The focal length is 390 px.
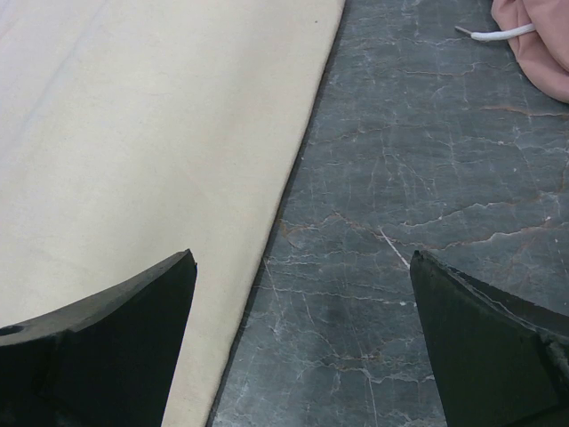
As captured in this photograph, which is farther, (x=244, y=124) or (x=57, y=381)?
(x=244, y=124)

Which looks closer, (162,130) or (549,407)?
(549,407)

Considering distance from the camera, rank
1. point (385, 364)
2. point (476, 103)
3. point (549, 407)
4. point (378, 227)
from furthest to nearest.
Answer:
point (476, 103), point (378, 227), point (385, 364), point (549, 407)

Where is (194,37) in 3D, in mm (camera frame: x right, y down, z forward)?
(-80, -157, 347)

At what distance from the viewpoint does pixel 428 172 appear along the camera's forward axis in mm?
253

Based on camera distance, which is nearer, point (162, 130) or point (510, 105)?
point (510, 105)

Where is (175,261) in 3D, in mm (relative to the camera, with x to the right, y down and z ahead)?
(-37, 16, 132)

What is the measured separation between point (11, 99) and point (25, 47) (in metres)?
0.066

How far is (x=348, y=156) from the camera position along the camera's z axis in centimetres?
27.1

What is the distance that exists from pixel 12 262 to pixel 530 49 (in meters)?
0.404

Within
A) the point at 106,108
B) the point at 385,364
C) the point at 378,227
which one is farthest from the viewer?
the point at 106,108

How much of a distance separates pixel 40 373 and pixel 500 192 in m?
0.251

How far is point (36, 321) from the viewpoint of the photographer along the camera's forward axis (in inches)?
3.26

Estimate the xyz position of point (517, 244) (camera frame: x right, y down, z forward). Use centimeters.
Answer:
(14.1, 1.8, 22.3)

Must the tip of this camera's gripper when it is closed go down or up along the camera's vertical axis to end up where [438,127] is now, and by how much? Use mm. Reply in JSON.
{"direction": "up", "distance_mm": 78}

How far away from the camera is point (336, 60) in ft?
1.011

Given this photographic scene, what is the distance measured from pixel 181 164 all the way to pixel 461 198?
7.90 inches

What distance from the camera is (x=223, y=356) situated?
0.230 meters

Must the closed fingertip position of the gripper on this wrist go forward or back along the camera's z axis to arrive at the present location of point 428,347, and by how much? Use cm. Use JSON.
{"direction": "back", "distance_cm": 2.2}

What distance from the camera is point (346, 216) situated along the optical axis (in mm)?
253

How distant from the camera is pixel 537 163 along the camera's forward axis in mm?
239

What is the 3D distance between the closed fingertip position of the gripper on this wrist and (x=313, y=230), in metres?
0.106

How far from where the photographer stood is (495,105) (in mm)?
262

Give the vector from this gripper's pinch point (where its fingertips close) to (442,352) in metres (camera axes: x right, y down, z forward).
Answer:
(0.041, 0.025, -0.036)

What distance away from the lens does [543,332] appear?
0.069m

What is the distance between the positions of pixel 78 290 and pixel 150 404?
19.2 cm

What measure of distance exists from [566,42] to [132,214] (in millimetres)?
320
